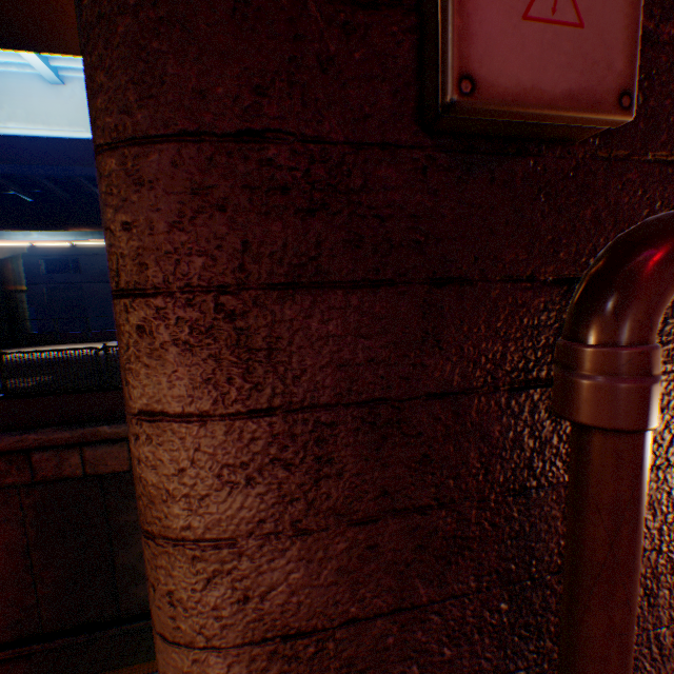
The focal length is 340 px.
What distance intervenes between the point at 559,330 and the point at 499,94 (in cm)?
80

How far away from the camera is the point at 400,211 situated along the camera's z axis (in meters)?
1.06

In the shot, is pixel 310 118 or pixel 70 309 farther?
pixel 70 309

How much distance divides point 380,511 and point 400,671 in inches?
26.2

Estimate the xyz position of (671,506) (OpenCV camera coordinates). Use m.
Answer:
(1.45, 0.73, 1.46)

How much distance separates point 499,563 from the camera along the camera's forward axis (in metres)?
1.30

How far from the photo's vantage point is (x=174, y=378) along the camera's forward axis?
3.32 feet

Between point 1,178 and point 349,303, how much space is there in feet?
74.9

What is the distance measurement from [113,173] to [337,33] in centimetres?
75

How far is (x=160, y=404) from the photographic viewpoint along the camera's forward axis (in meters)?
1.03

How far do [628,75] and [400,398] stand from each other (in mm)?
1153

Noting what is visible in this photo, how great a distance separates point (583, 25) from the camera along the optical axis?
3.01ft

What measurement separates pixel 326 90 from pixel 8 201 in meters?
25.0

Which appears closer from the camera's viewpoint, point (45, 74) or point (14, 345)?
point (45, 74)

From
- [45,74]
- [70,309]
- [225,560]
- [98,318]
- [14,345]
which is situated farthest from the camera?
[70,309]

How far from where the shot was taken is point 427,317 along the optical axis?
112 cm

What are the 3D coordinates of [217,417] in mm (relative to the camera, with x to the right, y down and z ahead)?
(-365, 246, 1028)

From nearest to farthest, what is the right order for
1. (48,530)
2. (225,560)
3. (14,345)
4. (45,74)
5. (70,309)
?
(225,560) < (45,74) < (48,530) < (14,345) < (70,309)

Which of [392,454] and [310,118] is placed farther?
[392,454]

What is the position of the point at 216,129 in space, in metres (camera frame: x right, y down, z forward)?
(-0.33, -0.57, 0.93)

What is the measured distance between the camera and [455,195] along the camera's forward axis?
1088mm

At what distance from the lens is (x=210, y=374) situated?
101cm

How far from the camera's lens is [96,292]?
3775 centimetres
